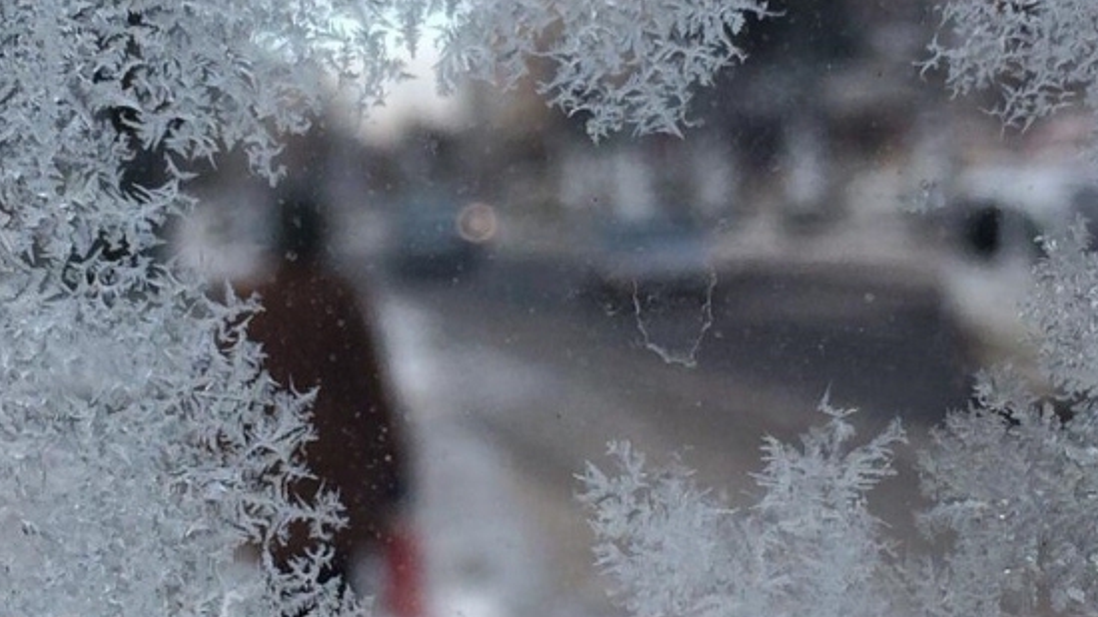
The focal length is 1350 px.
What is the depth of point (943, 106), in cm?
348.5
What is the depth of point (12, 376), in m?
3.56
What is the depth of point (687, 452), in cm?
357.4
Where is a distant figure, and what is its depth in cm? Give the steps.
Position in the image: (340, 380)
Opposite edges: (288, 196), (356, 584)
Size in the image = √((356 - 288)² + (584 - 196)²) = 394 px
Real size ≈ 105.0 cm
Distance from the camera = focal length × real size / size in the image = 1350 × 105.0 / 394 = 359.8 cm
